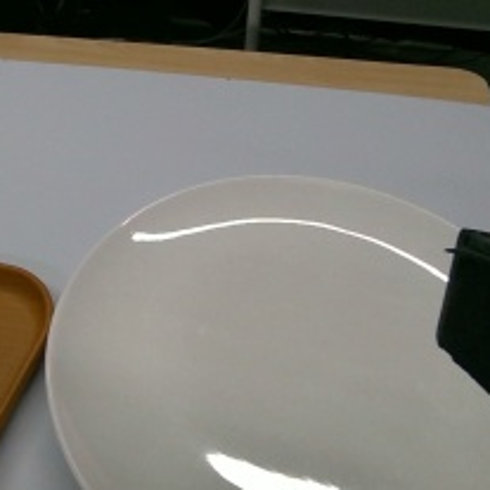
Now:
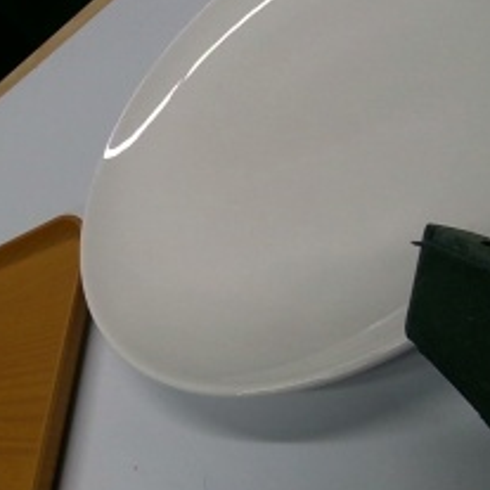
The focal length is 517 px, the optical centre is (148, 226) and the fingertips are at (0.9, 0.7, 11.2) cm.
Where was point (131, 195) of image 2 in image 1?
[130, 288]
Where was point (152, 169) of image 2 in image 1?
[163, 276]
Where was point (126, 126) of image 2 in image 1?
[153, 217]
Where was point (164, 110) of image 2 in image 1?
[204, 233]
